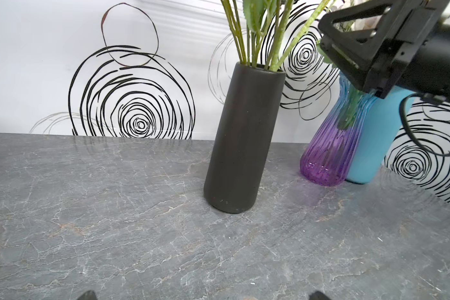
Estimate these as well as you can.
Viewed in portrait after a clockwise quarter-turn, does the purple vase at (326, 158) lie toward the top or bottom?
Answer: bottom
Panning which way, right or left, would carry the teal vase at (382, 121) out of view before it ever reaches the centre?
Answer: left
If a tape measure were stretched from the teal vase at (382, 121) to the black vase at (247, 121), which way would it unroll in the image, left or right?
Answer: left
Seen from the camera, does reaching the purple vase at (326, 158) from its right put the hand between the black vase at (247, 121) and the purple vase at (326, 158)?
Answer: no
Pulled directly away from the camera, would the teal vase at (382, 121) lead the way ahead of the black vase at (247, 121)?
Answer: yes
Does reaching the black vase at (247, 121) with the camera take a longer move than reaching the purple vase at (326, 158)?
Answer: no
